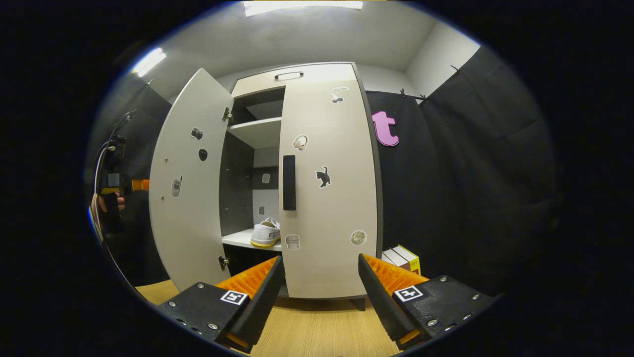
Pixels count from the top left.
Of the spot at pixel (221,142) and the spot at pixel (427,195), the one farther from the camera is the spot at pixel (427,195).
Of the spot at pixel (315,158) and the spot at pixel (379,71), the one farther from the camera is the spot at pixel (379,71).
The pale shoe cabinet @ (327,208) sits 0.397 metres from the camera.
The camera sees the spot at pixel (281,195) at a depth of 0.410 metres.
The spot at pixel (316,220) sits 0.395 metres from the camera.
